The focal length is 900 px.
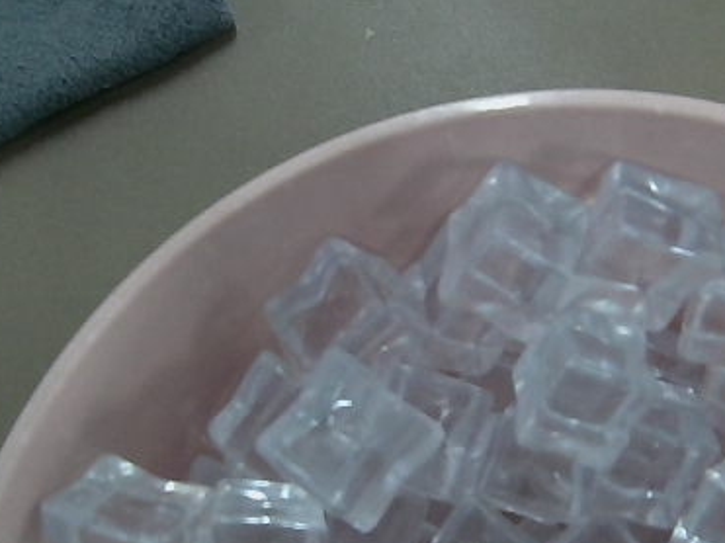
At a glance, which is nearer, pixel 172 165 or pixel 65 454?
pixel 65 454

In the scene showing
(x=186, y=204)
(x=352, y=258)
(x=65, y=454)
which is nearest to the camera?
(x=65, y=454)

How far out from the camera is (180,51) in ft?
0.908

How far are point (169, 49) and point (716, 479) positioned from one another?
194mm

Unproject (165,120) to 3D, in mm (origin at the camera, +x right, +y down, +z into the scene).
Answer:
(-59, -45, 275)

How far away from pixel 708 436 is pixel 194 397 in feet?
0.335

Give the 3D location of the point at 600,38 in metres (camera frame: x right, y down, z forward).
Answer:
(0.071, -0.069, 0.270)

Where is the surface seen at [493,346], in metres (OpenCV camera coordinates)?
(0.026, 0.015, 0.176)

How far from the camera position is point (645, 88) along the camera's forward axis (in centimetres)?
26.4

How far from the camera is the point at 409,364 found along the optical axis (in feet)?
0.582

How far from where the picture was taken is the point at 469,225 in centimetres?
17.2

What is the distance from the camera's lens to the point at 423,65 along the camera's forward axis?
273mm

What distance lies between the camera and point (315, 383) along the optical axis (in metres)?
0.175

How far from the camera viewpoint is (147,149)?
0.896ft

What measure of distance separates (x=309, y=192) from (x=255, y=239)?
0.013 meters

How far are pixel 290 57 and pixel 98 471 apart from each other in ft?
0.513

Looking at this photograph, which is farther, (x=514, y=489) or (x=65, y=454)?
(x=514, y=489)

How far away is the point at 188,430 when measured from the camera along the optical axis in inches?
6.99

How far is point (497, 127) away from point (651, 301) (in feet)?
0.151

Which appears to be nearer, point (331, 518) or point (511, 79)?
point (331, 518)

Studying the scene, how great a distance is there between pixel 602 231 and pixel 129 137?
0.524 ft

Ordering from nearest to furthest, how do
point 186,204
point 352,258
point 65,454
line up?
1. point 65,454
2. point 352,258
3. point 186,204

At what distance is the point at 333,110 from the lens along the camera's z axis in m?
0.271
